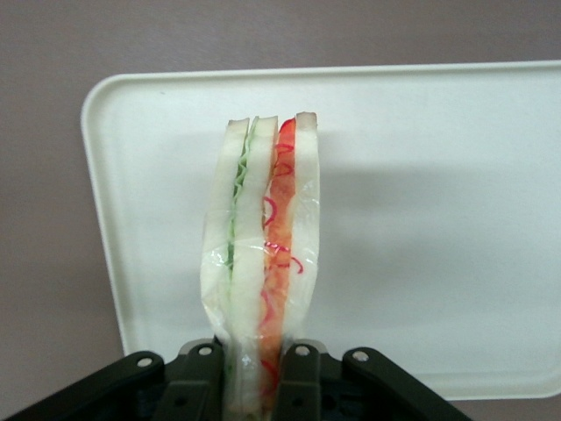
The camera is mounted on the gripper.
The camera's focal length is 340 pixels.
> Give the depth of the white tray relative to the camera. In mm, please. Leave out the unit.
261
